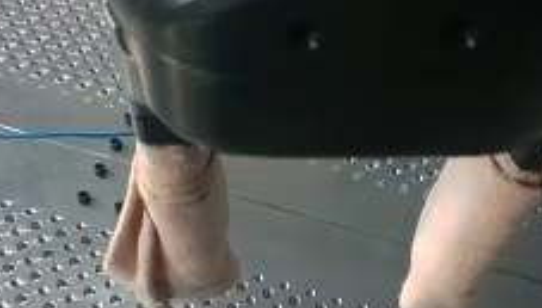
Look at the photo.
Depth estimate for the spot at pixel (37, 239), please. 0.532 metres.
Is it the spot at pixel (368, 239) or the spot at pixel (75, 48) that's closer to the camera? The spot at pixel (368, 239).
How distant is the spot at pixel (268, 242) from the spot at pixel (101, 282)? 0.126 metres.
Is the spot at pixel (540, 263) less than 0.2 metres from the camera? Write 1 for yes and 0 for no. 0
